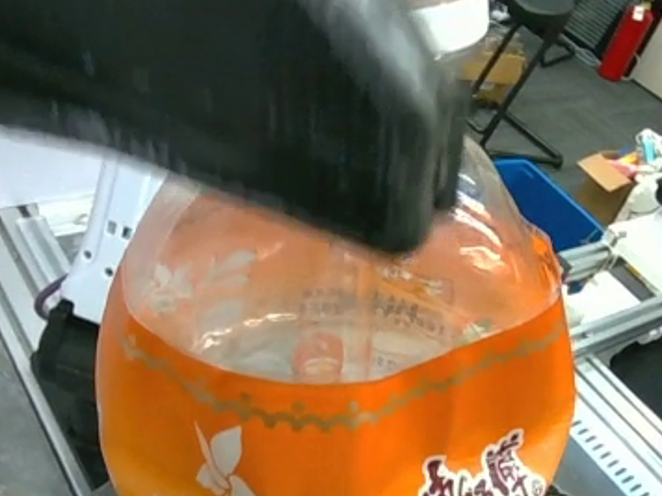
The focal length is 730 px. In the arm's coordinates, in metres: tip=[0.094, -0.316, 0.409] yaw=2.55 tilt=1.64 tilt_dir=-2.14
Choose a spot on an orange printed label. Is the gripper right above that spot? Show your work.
Orange printed label: pixel (330, 413)
Where the gripper would land: below the image
Offset right in the image ~ -0.012 m
Offset up in the image ~ -0.041 m, ignoring height (the point only appears above the landing spot because of the viewpoint)
Image right, in the arm's axes = (cos(yaw), sin(yaw)) = (cos(2.55), sin(2.55)) = (-0.830, 0.558)
Image up, in the arm's axes = (-sin(yaw), cos(yaw)) = (-0.558, -0.830)
Move = offset right * image right + offset up * image up = -0.012 * (-0.830, 0.558) + (-0.041) * (-0.558, -0.830) = (0.033, 0.027) m
Goal = tip + move = (0.094, -0.316) + (0.033, 0.027) = (0.127, -0.289) m
Length of the move = sqrt(0.033**2 + 0.027**2) = 0.043 m
Lined up (within 0.02 m)? 0.043 >= 0.02, so no
